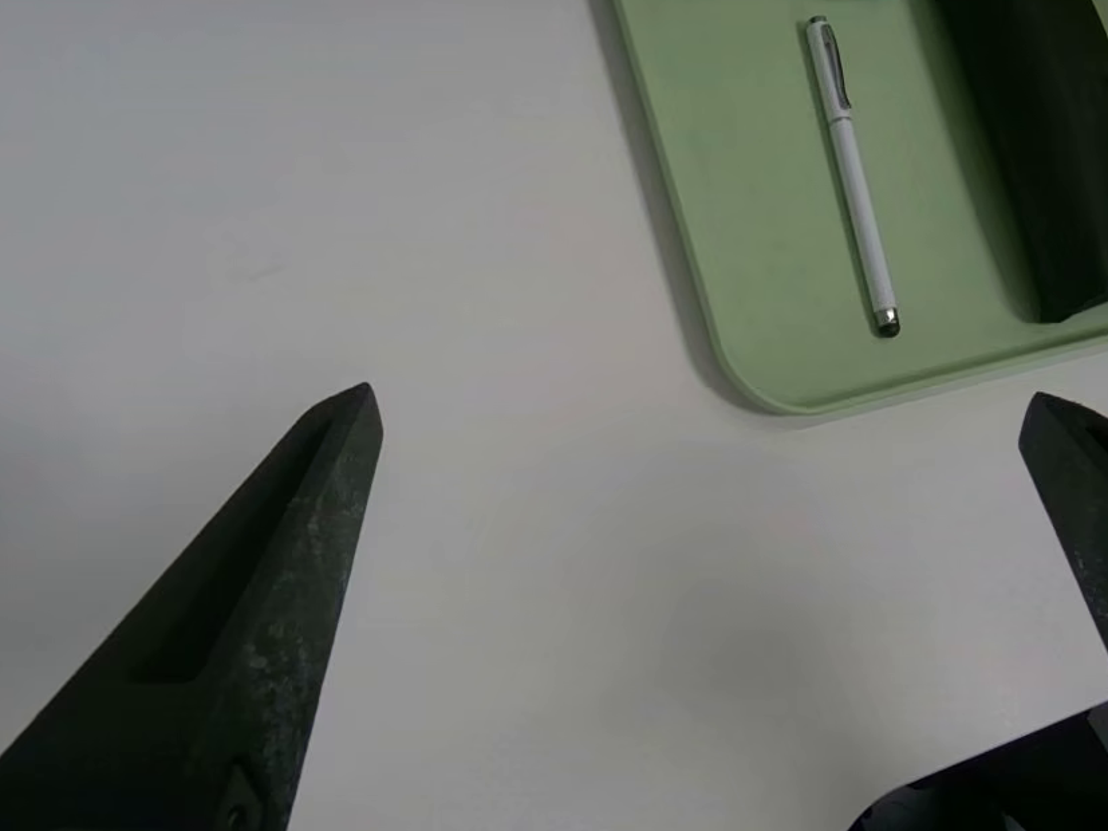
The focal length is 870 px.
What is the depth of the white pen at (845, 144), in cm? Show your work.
Actual size ~ 13.9 cm
Edge pixels: (816, 16), (889, 336)
Apparent size = sqrt((889 - 816)**2 + (336 - 16)**2) = 328 px
Distance = focal length * actual size / apparent size = 870 * 13.9 / 328 = 36.9 cm
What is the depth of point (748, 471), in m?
0.33
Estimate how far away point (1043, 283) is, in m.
0.36
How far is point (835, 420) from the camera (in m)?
0.34
